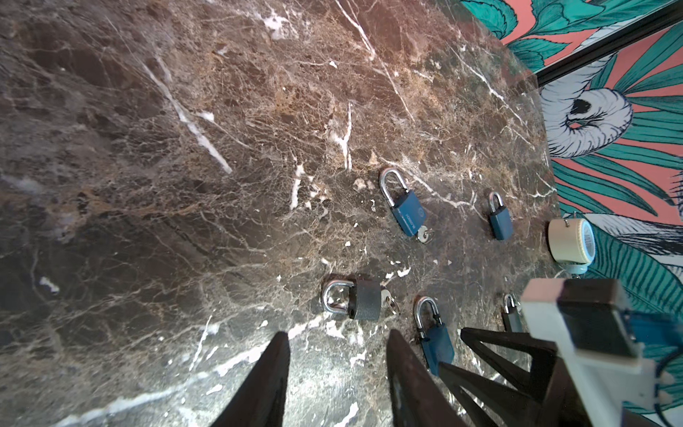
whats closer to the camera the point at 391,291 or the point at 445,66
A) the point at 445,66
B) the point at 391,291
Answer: B)
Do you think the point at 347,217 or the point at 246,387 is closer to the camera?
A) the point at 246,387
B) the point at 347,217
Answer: A)
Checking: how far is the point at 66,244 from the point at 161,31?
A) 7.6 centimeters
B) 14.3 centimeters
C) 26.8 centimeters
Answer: B)
